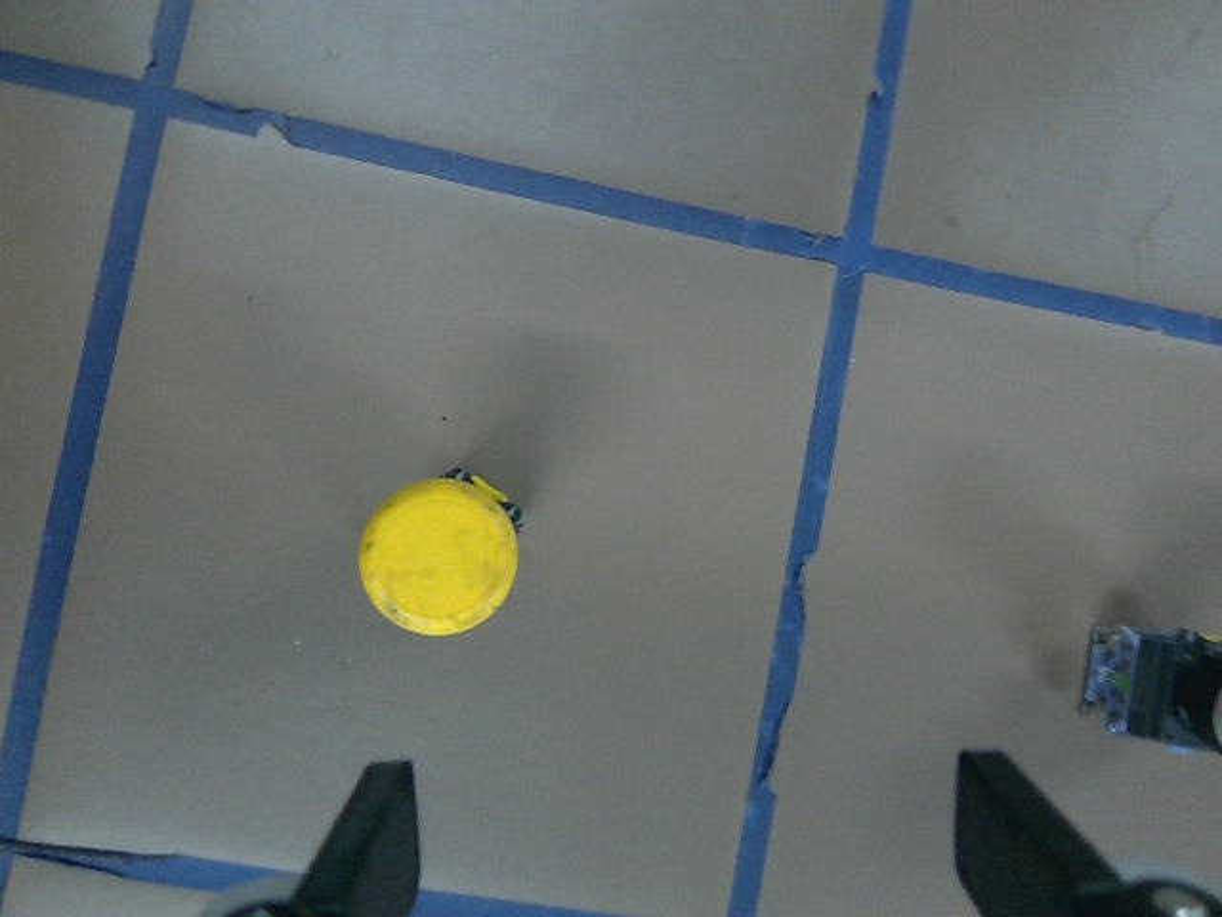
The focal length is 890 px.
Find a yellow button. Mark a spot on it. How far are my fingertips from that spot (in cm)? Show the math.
Where the fingertips would meet: pixel (680, 778), depth ≈ 16.0 cm
Yellow button: pixel (440, 545), depth ≈ 21.3 cm
Ahead = object depth - fingertip depth = 21.3 - 16.0 = 5.3 cm
Right of the fingertips ≈ -5.4 cm
Down from the fingertips ≈ -3.7 cm
Total distance = √(ahead² + right² + down²) = √(5.3² + (-5.4)² + (-3.7)²) = 8.4 cm
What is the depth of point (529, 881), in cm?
29.2
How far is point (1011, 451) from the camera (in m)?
0.32
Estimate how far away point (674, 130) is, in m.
0.31
